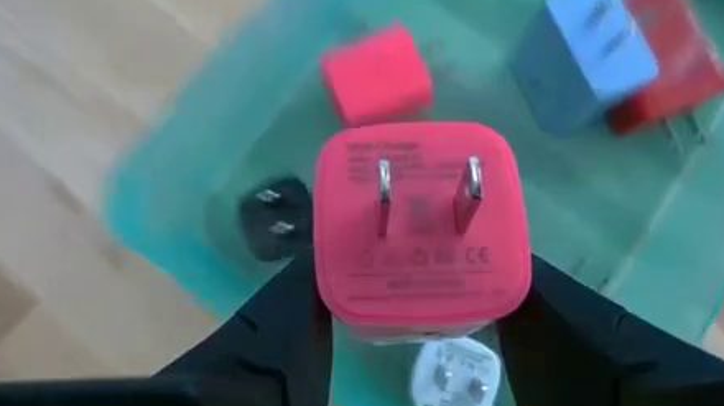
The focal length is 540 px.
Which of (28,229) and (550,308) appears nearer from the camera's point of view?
(550,308)

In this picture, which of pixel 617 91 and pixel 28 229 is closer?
pixel 617 91

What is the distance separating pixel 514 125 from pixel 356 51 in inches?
3.38

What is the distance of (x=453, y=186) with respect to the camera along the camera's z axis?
0.087 metres

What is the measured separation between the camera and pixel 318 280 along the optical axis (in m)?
0.084

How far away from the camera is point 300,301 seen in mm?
79

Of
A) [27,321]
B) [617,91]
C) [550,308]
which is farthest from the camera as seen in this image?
[27,321]

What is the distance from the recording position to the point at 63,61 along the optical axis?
25.6 centimetres

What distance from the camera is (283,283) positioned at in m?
0.086

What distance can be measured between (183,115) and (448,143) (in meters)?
0.193

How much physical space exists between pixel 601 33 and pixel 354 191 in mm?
154

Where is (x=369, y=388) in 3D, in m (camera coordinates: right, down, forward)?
(0.003, 0.078, 0.230)

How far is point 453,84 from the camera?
253 mm

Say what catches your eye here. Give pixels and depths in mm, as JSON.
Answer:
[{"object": "red block", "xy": [377, 76], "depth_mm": 215}, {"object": "pink plug block", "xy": [418, 227], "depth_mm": 85}, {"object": "grey-blue plug block", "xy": [583, 30], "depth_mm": 196}]

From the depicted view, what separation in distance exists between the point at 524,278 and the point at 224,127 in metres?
0.197

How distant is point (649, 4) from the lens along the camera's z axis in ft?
0.739

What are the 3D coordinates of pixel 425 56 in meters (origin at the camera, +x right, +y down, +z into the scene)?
(0.031, -0.071, 0.256)

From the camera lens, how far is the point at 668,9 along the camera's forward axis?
0.225 meters
